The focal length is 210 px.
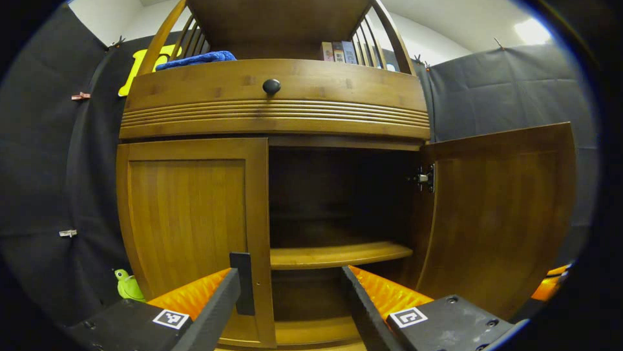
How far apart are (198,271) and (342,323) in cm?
42.0

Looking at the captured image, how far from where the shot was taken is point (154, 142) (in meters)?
0.26

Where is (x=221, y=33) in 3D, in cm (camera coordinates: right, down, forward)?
(-33.9, -64.7, 58.1)

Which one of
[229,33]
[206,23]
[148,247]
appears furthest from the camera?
[229,33]

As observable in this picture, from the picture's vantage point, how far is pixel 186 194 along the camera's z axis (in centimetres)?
28.1

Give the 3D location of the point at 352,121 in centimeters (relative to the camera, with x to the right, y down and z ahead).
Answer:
(6.7, -9.8, 31.6)

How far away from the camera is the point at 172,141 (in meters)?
0.27

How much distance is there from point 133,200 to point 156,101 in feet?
0.67

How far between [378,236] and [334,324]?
31.2 centimetres

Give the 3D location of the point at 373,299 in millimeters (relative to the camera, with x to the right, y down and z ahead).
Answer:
(37, 79, 94)

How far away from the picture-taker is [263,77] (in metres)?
0.30

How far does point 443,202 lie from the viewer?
10.88 inches

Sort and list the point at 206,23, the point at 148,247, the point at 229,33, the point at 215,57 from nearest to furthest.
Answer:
the point at 148,247 < the point at 215,57 < the point at 206,23 < the point at 229,33

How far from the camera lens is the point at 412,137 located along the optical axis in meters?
0.33

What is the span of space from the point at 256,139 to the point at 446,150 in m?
0.30

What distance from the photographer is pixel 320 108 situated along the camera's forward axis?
0.31m

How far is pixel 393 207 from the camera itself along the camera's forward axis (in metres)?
0.44

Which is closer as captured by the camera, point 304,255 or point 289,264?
point 289,264

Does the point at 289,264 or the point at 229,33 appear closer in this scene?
the point at 289,264

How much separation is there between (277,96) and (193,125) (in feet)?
0.47

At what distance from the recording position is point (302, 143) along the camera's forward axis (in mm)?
317

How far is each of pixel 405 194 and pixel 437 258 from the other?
6.46 inches

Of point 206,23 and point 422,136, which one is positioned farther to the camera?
point 206,23
